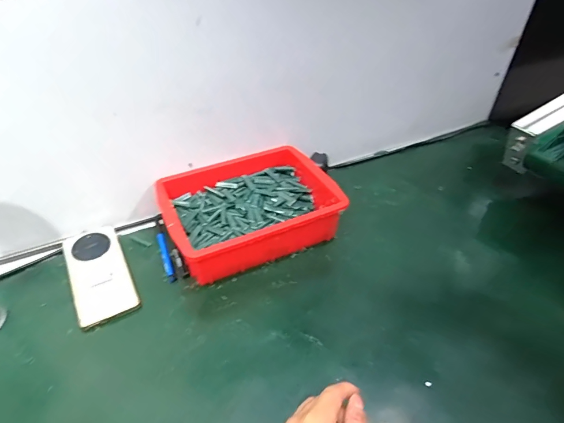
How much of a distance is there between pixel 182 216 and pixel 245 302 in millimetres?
180

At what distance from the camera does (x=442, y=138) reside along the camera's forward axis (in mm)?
834

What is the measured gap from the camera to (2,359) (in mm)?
410

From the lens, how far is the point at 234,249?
484 mm

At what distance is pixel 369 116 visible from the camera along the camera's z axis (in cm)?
107.4

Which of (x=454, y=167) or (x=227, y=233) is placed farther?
(x=454, y=167)

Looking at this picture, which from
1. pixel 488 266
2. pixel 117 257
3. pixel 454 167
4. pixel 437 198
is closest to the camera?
pixel 117 257

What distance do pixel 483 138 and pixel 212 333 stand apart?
710mm

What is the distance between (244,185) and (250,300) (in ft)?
0.682

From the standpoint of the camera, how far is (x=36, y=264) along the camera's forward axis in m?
0.513

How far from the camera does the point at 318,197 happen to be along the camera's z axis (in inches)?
24.00

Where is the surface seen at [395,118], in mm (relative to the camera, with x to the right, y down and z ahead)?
(305, -255, 1051)

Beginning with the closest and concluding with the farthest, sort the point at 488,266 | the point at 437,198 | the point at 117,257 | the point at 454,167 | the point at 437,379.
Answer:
the point at 437,379 < the point at 117,257 < the point at 488,266 < the point at 437,198 < the point at 454,167

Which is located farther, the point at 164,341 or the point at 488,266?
the point at 488,266

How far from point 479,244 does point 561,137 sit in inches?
7.46

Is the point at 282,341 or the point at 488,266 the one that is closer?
the point at 282,341

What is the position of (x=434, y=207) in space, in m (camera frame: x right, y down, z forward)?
(0.257, -0.007, 0.663)

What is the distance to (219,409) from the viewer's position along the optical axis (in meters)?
0.391

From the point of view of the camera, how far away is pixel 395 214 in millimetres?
644

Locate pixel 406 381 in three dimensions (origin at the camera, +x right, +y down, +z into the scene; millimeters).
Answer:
(136, 188, 428)

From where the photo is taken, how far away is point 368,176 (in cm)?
70.3

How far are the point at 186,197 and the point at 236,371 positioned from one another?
0.941 ft

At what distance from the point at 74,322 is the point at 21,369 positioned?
0.072m
